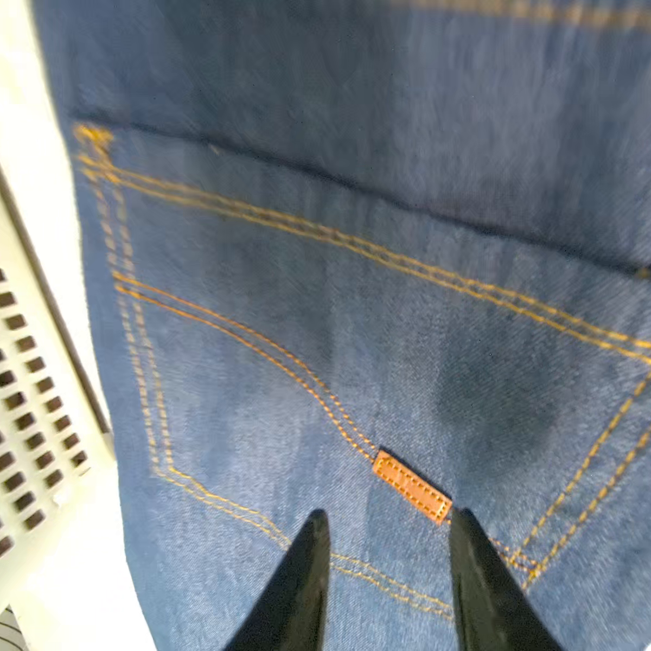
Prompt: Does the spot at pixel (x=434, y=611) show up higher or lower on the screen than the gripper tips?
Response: Lower

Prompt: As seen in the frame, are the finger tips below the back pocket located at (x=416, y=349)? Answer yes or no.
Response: Yes

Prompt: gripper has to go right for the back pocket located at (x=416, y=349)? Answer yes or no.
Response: Yes

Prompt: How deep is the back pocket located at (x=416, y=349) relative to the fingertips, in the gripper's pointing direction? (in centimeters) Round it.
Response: 4 cm

